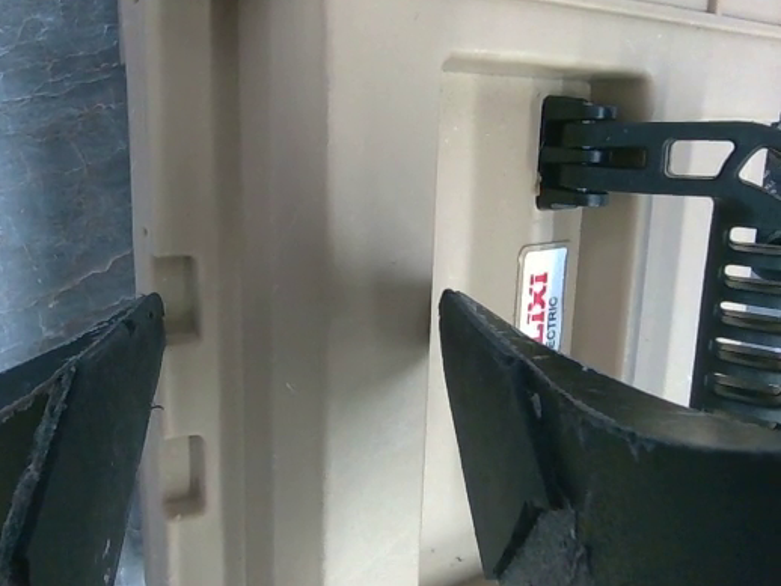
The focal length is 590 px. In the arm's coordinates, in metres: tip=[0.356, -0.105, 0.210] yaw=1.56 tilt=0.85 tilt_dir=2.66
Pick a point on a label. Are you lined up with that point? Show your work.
Label: at (542, 306)
Spot straight below the gripper: (299, 310)
Offset right in the image ≈ 0.090 m
Offset up in the image ≈ -0.010 m
Image right, in the arm's axes = (cos(yaw), sin(yaw)) = (cos(1.56), sin(1.56)) = (0.011, 1.000)
Image up, in the arm's axes = (-sin(yaw), cos(yaw)) = (-1.000, 0.011)
Move = offset right * image right + offset up * image up = 0.090 * (0.011, 1.000) + (-0.010) * (-1.000, 0.011) = (0.011, 0.090) m
Target = tip + move = (0.356, -0.105) + (0.011, 0.090) = (0.367, -0.015) m
Length of the move = sqrt(0.011^2 + 0.090^2) = 0.091 m
Lined up (within 0.02 m)? 0.091 >= 0.02, so no
